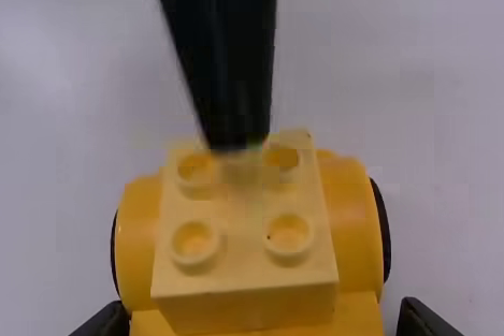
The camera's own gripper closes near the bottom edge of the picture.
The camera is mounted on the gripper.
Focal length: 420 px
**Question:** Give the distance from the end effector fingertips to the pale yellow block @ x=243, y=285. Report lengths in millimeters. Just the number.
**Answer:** 29

